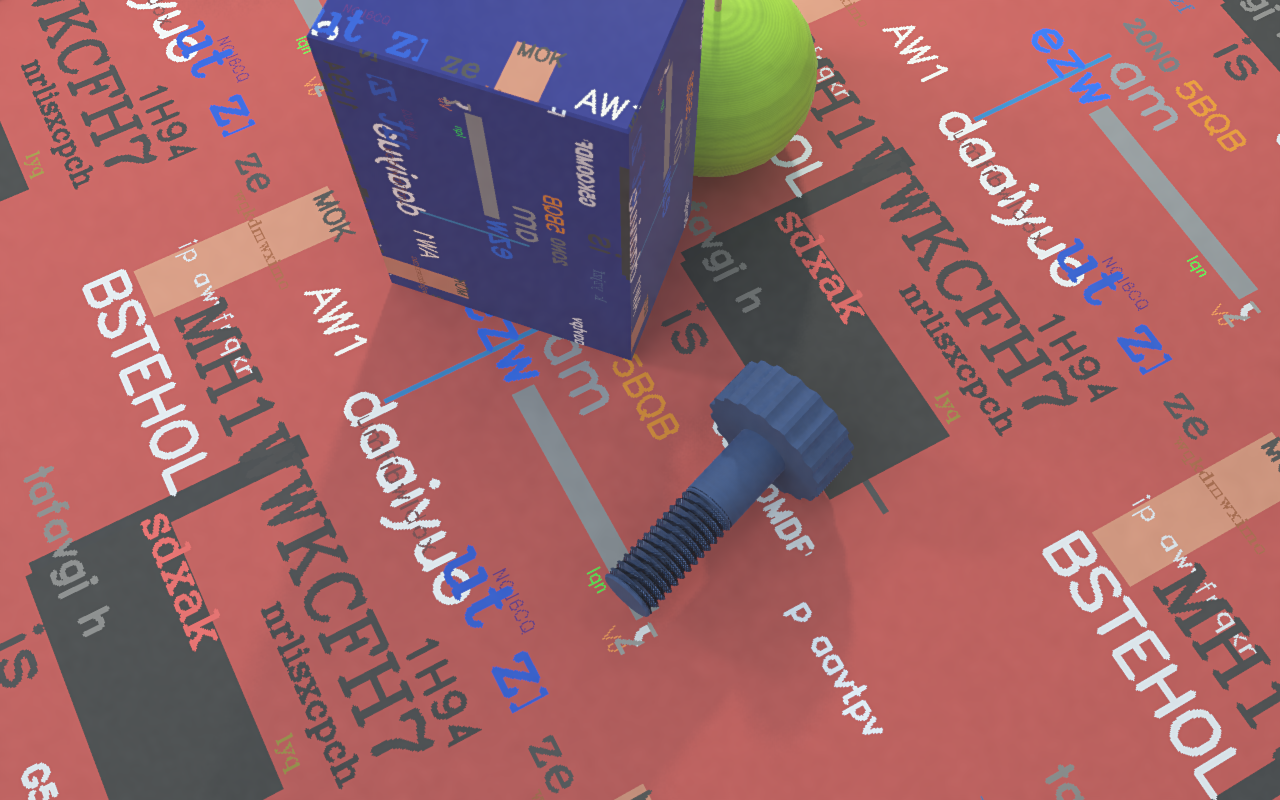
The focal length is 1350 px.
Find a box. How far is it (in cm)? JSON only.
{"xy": [522, 150], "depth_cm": 39.1}
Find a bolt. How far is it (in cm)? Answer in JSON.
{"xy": [758, 455], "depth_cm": 44.5}
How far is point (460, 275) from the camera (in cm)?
48.1
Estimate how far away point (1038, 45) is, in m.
0.553
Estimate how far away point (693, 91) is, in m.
0.440
